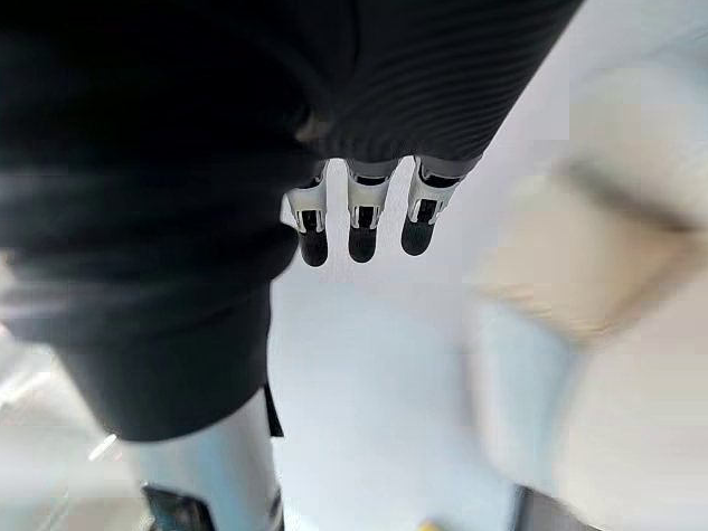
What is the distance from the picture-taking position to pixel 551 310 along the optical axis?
83.4 cm

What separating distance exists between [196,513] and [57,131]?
0.192ft

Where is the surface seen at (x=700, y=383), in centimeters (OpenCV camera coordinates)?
(46.1, 15.8, 44.4)

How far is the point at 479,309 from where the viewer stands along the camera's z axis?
95.7 centimetres

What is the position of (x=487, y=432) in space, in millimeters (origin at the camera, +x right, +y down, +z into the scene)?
(341, 429, 859)

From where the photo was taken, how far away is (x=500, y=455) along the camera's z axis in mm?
830

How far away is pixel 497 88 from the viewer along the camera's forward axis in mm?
55

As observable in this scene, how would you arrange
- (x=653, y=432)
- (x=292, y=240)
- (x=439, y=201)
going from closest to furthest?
(x=292, y=240) < (x=439, y=201) < (x=653, y=432)

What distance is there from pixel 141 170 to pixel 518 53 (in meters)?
0.053

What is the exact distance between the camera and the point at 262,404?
62mm

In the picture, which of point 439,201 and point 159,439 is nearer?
point 159,439

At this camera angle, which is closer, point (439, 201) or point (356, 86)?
point (356, 86)

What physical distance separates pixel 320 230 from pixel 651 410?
630 millimetres

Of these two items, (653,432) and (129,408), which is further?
(653,432)

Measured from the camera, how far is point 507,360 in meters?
0.898

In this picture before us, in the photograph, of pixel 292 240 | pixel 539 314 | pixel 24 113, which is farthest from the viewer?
pixel 539 314

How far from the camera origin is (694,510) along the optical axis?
1.369 feet

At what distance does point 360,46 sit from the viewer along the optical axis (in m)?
0.044

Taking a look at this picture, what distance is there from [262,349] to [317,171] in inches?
1.36

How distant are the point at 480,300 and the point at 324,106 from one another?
39.07 inches

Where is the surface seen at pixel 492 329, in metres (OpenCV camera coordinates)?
(0.381, 0.176, 0.932)

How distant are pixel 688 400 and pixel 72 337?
659 millimetres

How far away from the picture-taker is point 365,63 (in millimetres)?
46
